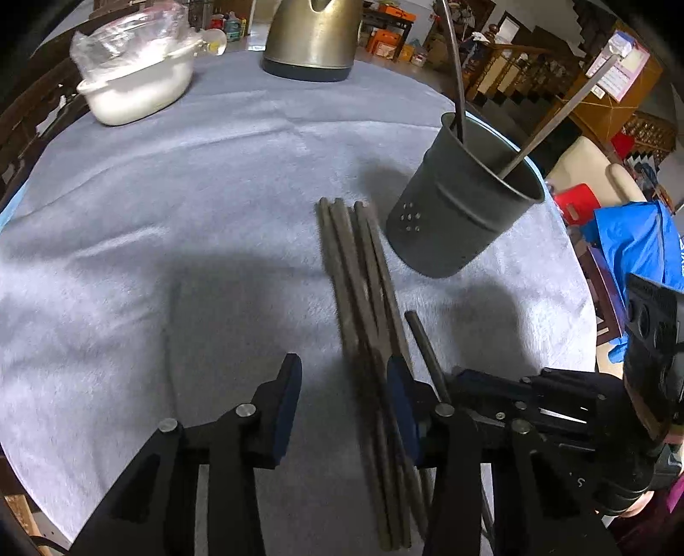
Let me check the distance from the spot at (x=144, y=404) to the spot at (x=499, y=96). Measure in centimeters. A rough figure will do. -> 359
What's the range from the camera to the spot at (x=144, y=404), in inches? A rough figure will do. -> 4
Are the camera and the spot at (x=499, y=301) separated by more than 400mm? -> no
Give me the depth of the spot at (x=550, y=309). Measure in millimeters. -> 224
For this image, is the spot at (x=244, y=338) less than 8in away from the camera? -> yes
